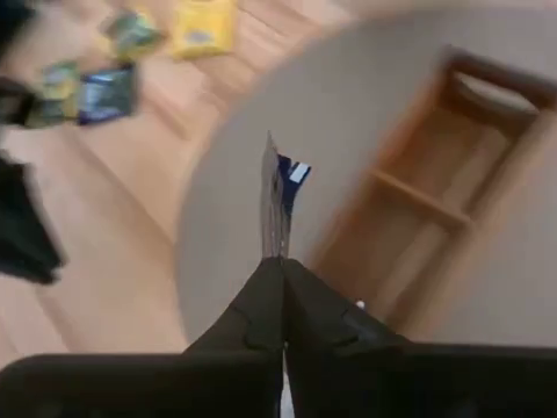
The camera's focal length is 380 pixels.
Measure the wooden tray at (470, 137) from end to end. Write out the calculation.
Physical span ≈ 16.5 cm
Endpoints: (365, 301), (511, 69)
Span in the image = √((511 - 365)² + (301 - 69)²) = 274 px
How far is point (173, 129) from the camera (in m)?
0.363
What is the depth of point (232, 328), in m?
0.065
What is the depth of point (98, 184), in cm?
37.8
